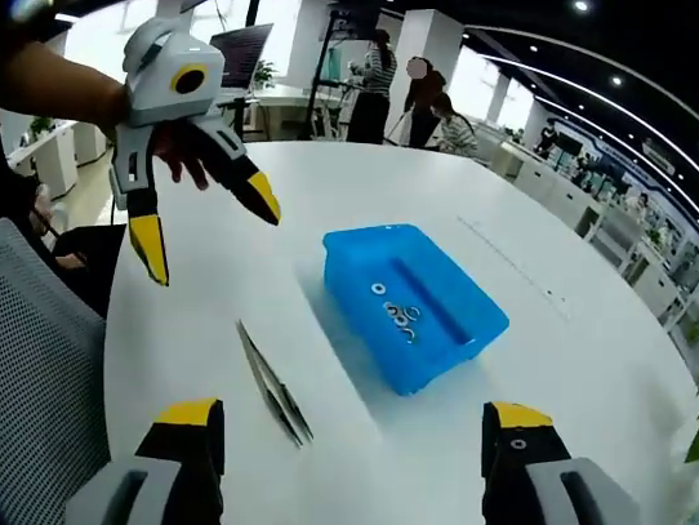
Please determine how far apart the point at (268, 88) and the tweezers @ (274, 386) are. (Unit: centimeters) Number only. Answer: 319.1
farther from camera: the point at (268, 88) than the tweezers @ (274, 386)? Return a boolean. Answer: true
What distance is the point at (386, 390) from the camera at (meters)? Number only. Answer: 0.205
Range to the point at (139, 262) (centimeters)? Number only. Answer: 25.8
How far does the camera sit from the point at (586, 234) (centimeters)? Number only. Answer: 181.1
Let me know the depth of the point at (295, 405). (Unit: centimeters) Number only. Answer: 18.0
